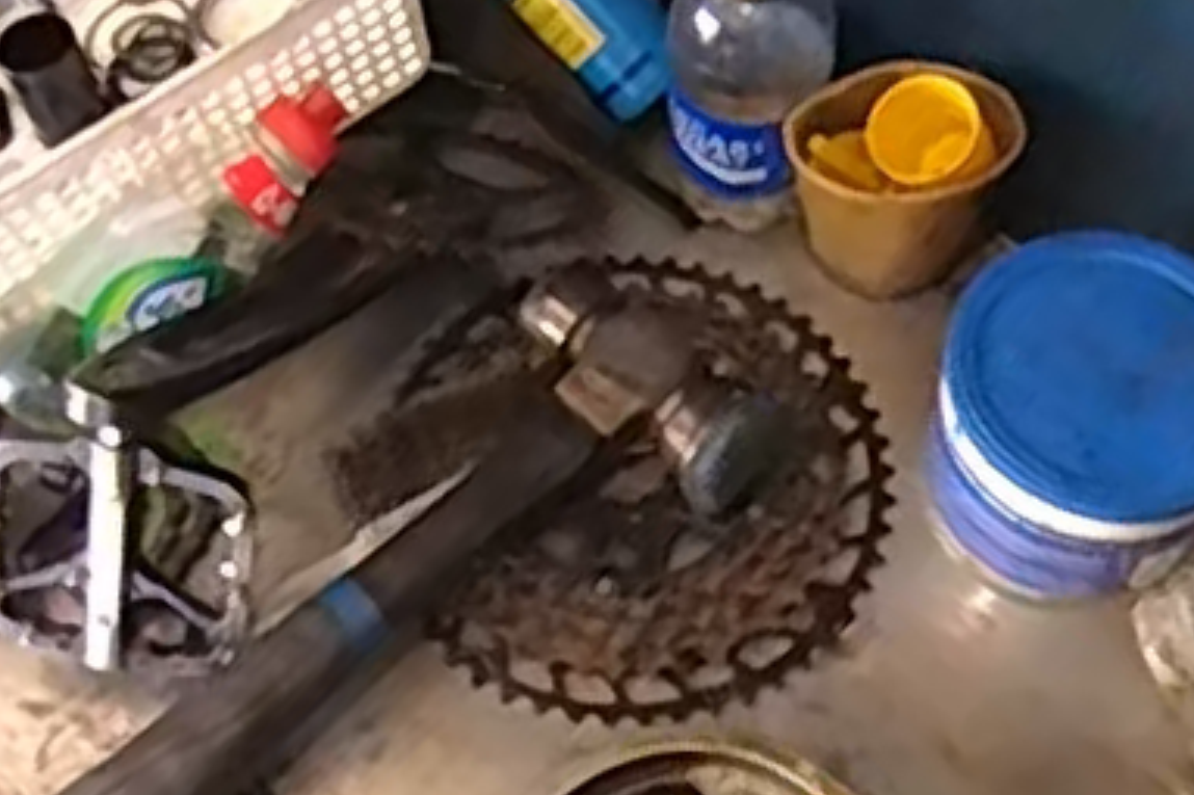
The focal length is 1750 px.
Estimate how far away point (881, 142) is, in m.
0.654
